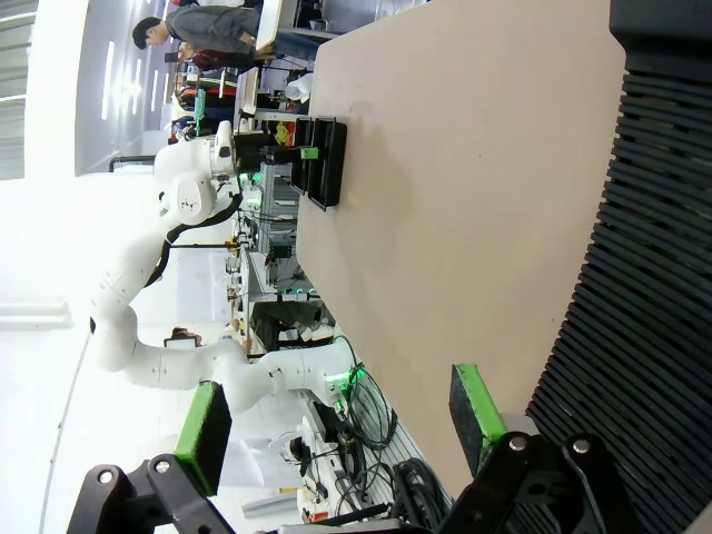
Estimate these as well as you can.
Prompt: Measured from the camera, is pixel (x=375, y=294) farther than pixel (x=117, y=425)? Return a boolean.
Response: false

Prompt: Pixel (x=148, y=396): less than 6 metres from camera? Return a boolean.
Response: true

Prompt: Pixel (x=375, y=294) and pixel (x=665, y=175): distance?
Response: 0.49 metres

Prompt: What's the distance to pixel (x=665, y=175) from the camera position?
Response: 0.20 metres

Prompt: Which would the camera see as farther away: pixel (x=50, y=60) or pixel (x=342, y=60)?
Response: pixel (x=50, y=60)

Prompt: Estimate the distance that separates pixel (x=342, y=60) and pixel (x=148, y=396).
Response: 3.31 metres

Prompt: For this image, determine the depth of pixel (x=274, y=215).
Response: 2.65 metres

